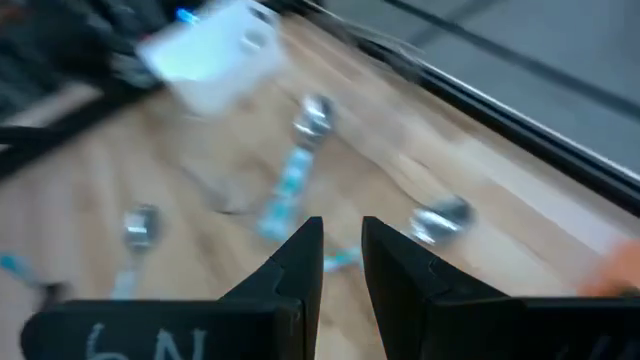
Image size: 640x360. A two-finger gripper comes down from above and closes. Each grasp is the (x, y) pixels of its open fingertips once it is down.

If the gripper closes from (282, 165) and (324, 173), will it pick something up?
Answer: Yes

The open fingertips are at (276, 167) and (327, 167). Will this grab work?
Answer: Yes

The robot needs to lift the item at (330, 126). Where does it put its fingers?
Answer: [[294, 151], [324, 156]]

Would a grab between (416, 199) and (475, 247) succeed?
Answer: Yes

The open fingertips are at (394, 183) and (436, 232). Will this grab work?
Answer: No

